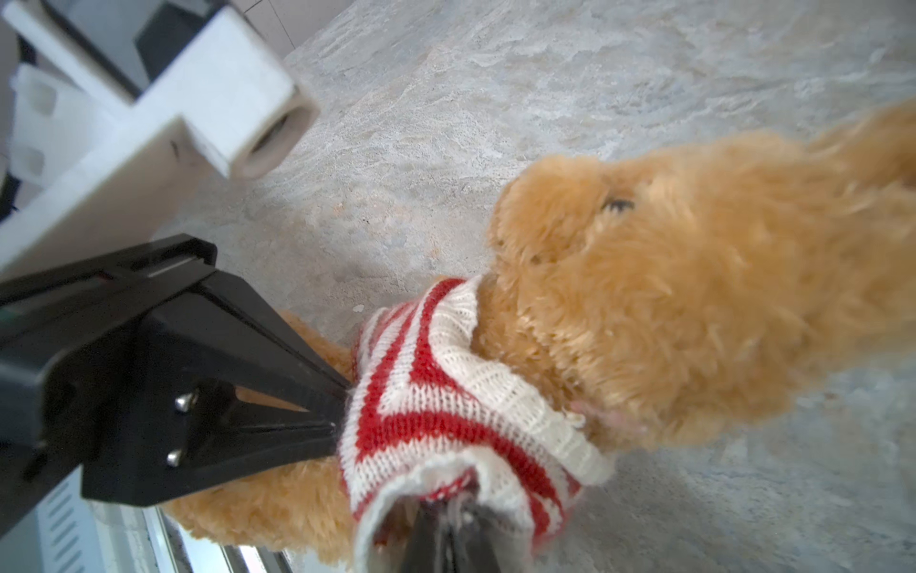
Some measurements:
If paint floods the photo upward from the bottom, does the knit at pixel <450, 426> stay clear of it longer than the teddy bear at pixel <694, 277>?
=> No
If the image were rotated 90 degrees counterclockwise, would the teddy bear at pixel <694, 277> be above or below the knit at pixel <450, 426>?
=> Above
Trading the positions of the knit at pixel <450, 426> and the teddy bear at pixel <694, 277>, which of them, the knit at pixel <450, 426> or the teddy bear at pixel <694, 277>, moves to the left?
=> The teddy bear
